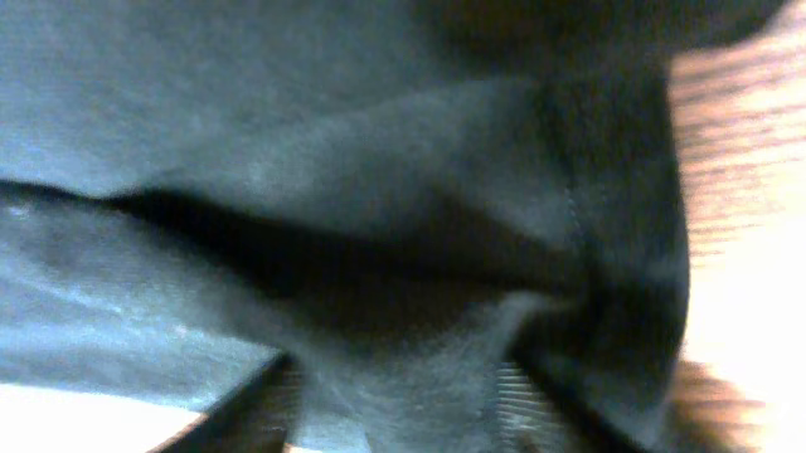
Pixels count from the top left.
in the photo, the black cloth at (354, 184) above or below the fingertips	above
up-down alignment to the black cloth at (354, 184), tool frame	up by 2 in
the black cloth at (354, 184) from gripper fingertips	2 in
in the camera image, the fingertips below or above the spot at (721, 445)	above
